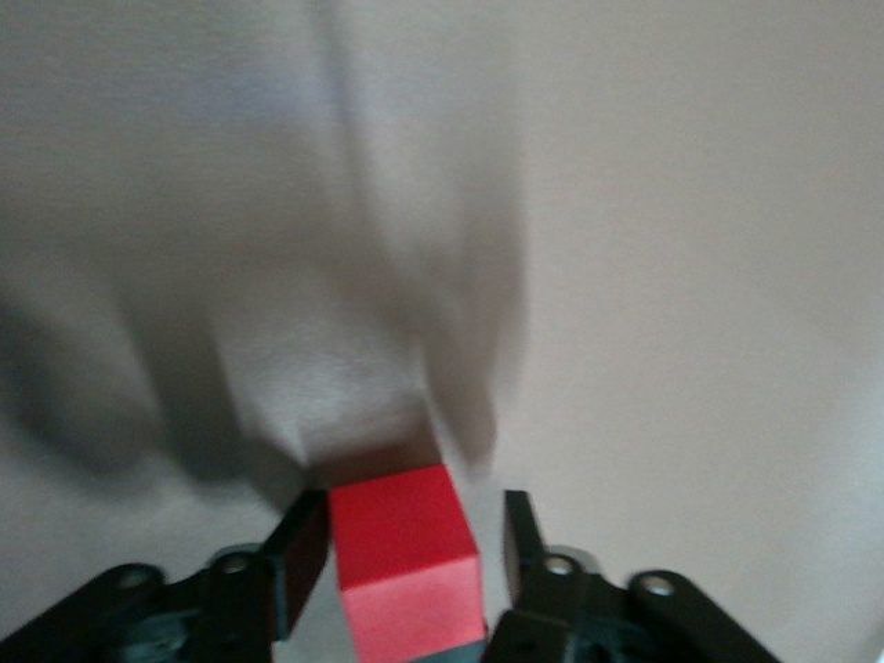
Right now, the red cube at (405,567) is 4.1 centimetres from the gripper tips.
